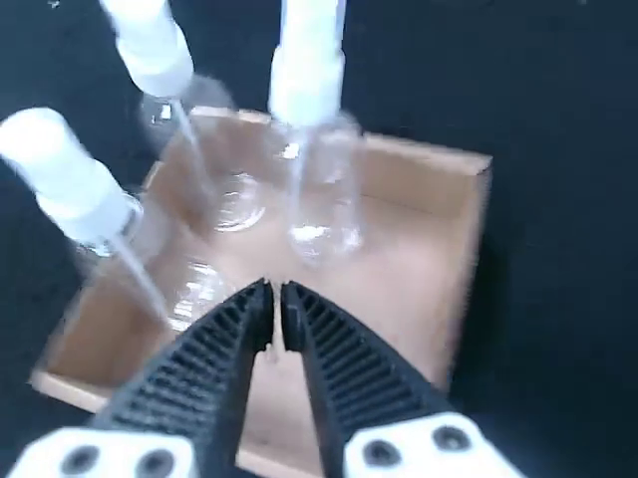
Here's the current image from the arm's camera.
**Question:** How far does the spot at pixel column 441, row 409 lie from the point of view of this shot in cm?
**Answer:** Approx. 8.5 cm.

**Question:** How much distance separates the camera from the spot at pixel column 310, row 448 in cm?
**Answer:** Approx. 21.2 cm.

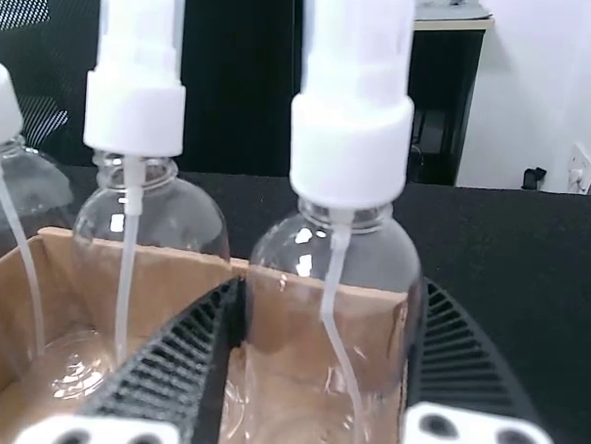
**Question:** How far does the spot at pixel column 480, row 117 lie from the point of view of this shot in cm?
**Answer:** Approx. 149.4 cm.

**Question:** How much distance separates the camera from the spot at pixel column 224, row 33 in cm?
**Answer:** Approx. 47.7 cm.

